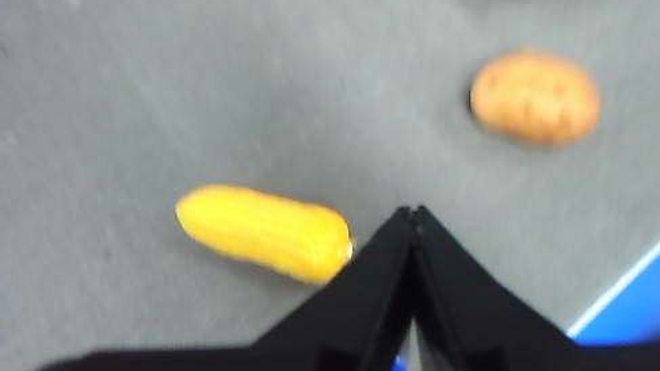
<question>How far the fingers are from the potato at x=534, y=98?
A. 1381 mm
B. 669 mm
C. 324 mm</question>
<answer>C</answer>
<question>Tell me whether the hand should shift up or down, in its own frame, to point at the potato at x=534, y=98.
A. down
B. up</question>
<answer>A</answer>
